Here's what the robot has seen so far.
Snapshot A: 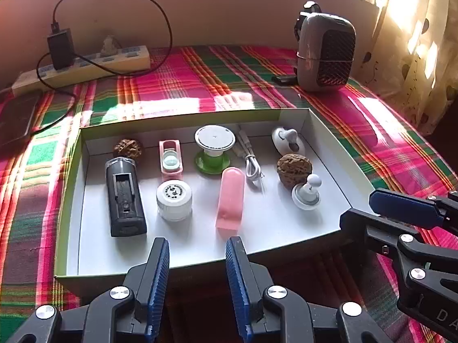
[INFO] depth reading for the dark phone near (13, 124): 26.7 centimetres
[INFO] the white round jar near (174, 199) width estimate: 2.6 centimetres
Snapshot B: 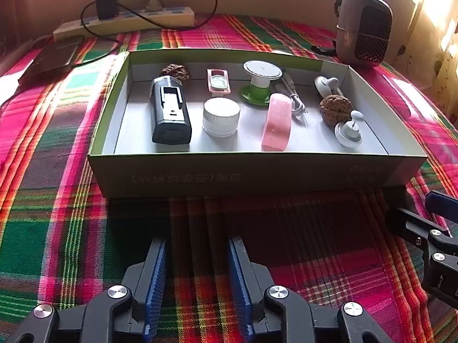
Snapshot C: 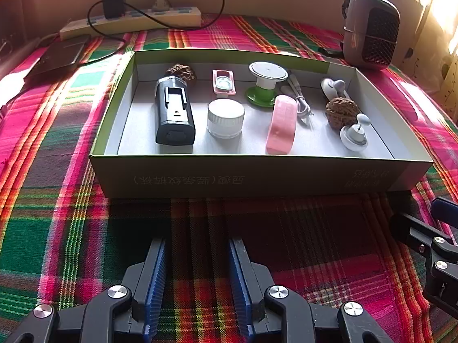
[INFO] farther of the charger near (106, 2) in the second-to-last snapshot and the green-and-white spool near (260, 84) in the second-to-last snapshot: the charger
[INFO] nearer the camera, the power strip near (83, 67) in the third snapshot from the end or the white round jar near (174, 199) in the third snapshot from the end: the white round jar
